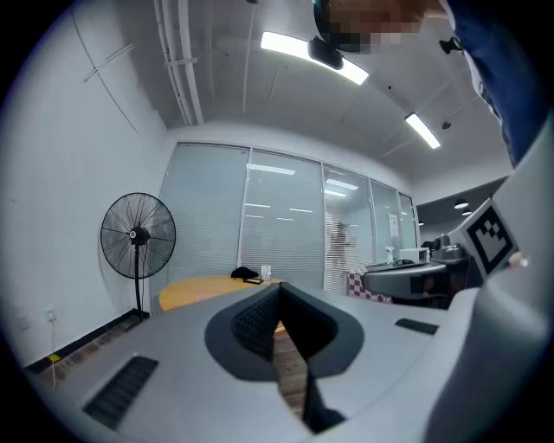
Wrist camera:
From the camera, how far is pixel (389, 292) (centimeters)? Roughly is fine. 12 centimeters.
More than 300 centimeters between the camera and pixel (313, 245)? No.
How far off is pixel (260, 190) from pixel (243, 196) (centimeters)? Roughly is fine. 21 centimeters.
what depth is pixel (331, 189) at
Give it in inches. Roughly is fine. 70 inches.
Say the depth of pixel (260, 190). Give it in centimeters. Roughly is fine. 153 centimeters.
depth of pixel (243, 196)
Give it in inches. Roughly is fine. 58 inches.
